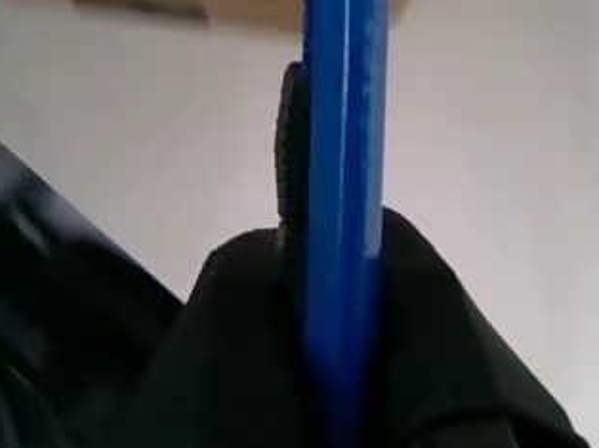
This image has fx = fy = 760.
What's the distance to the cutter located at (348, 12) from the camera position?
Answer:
Estimated at 6.4cm.
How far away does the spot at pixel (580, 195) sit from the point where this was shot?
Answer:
Maybe 20.1cm.
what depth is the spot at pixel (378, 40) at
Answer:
I'd say 6.5cm.
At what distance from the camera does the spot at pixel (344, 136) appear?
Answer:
6.4cm from the camera.
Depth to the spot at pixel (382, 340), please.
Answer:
6.7cm, roughly.
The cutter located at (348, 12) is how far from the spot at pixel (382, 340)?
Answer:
roughly 2.9cm
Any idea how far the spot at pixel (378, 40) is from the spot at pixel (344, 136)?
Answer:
It's about 0.9cm.
